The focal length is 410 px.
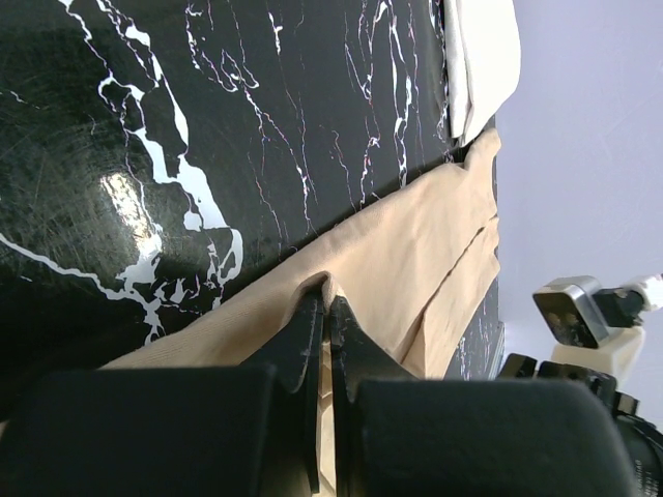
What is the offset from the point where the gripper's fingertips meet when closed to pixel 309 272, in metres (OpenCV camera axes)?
(-0.009, -0.010, 0.044)

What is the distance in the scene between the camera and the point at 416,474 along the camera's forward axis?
2.9 centimetres

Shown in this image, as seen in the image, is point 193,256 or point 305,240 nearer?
point 193,256

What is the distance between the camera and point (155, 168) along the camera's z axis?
0.129 meters

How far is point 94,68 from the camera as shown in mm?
110

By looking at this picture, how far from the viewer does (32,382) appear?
103 millimetres

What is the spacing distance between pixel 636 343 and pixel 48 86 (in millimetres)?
303

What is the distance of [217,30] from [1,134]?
0.082 metres

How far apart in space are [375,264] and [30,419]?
9.61 inches

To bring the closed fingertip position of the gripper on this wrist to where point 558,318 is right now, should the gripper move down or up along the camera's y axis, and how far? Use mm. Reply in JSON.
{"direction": "down", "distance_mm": 25}

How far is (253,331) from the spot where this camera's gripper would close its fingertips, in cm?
3.5

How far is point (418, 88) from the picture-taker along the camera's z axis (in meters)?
0.322

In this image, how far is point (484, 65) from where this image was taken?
1.375 ft

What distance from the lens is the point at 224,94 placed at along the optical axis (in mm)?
151

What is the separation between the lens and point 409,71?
0.307 metres

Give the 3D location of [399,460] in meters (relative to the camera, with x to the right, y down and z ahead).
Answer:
(0.005, 0.015, 0.030)

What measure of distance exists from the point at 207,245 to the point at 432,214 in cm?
25.0

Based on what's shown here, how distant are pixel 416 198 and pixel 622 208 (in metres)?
0.510

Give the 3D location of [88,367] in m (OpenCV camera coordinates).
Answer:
(-0.070, 0.033, 0.115)

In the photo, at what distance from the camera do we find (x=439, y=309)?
40.6 cm

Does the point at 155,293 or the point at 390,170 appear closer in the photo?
the point at 155,293

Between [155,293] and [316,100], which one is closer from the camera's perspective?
[155,293]

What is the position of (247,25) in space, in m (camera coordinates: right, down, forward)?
(-0.034, -0.090, 0.158)

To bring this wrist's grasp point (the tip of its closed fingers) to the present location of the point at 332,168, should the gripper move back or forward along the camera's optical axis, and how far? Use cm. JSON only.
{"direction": "forward", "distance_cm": 7.2}

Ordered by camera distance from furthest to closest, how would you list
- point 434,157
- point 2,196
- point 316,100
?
1. point 434,157
2. point 316,100
3. point 2,196

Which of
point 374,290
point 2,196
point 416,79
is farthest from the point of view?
point 416,79

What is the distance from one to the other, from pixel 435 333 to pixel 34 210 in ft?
1.182
